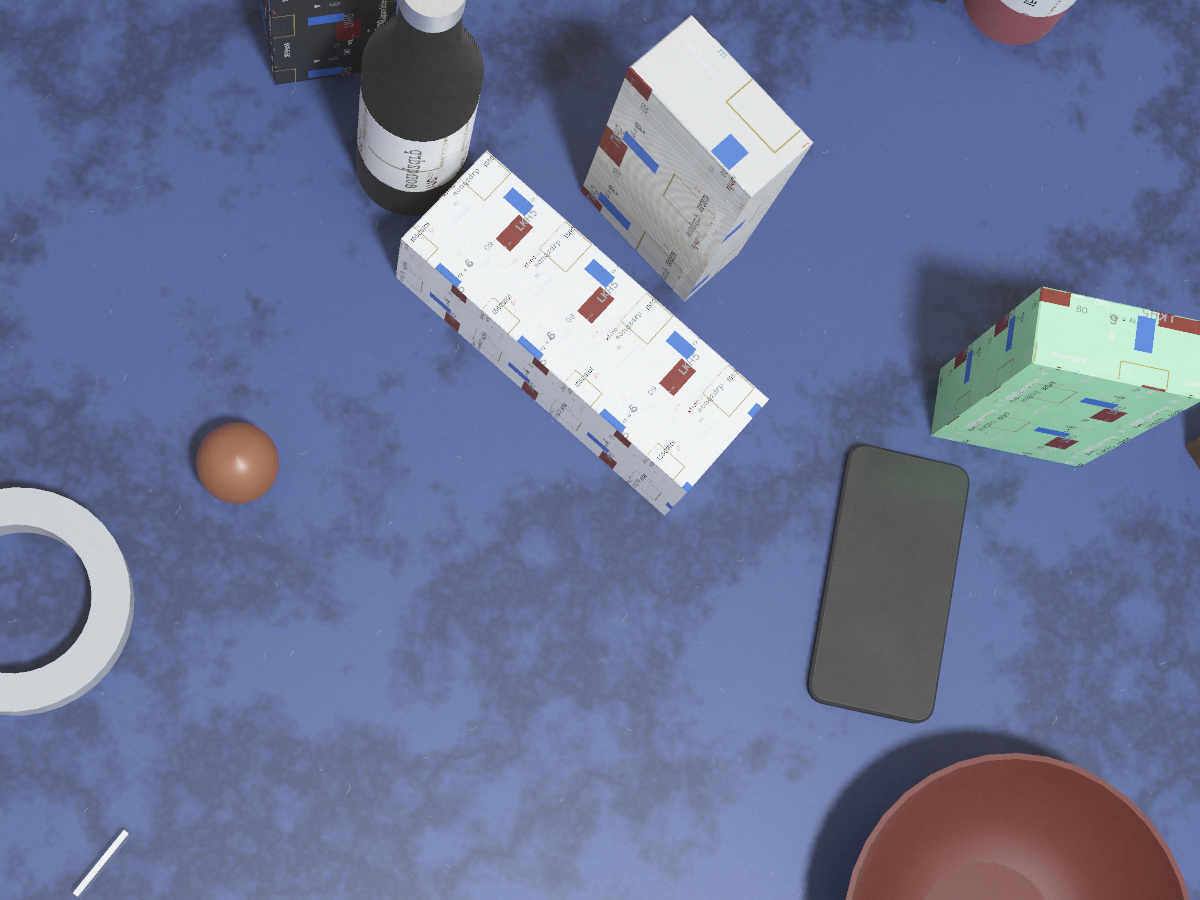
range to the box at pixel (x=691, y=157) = 97.6 cm
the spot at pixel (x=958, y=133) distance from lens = 117.2 cm
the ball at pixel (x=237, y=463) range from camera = 103.1 cm
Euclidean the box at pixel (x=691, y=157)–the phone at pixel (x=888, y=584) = 27.4 cm
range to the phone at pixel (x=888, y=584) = 110.1 cm
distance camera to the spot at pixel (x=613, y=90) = 114.8 cm
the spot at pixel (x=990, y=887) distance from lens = 107.8 cm
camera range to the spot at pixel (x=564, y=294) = 104.5 cm
